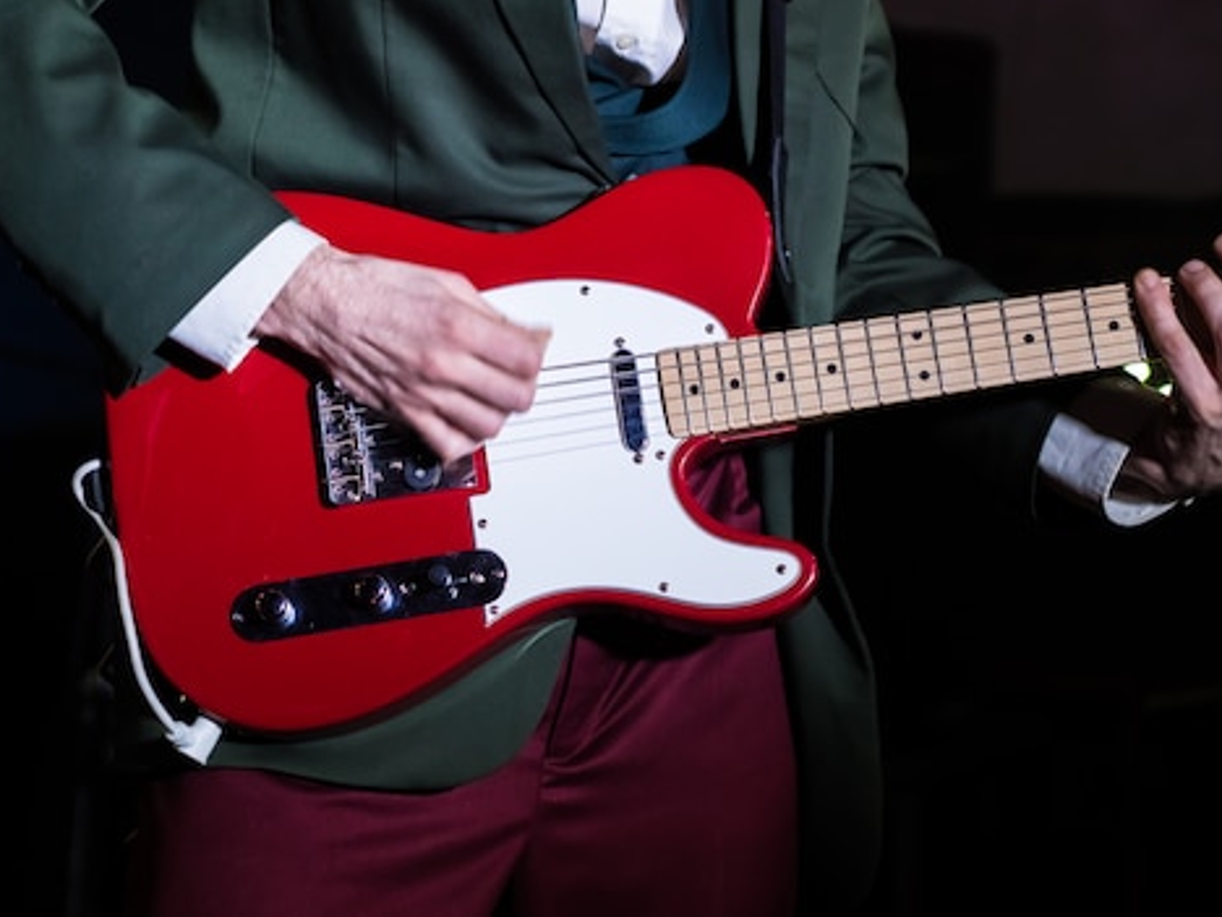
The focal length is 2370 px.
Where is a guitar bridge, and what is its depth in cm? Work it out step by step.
Location: (374, 453)
Opposite edges: (314, 424), (471, 487)
Apparent size = √((471 - 314)² + (487 - 424)²) = 169 px
Actual size ≈ 9.6 cm
Depth = focal length · actual size / apparent size = 2370 · 9.6 / 169 = 134.6 cm
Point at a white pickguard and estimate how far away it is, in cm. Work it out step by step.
Location: (594, 471)
Opposite edges: (554, 280), (643, 596)
Apparent size = √((643 - 554)² + (596 - 280)²) = 328 px
Actual size ≈ 19.0 cm
Depth = focal length · actual size / apparent size = 2370 · 19.0 / 328 = 137.3 cm
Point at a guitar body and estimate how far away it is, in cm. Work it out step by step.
Location: (484, 539)
Opposite edges: (139, 628), (750, 325)
Apparent size = √((750 - 139)² + (628 - 325)²) = 682 px
Actual size ≈ 38.9 cm
Depth = focal length · actual size / apparent size = 2370 · 38.9 / 682 = 135.2 cm
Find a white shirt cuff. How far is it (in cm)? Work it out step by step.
Location: (244, 296)
Opposite edges: (197, 353), (304, 225)
Apparent size = √((304 - 197)² + (353 - 225)²) = 167 px
Actual size ≈ 9.1 cm
Depth = focal length · actual size / apparent size = 2370 · 9.1 / 167 = 129.1 cm
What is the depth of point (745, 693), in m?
1.49
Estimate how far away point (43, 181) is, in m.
1.28
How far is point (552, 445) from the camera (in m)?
1.37
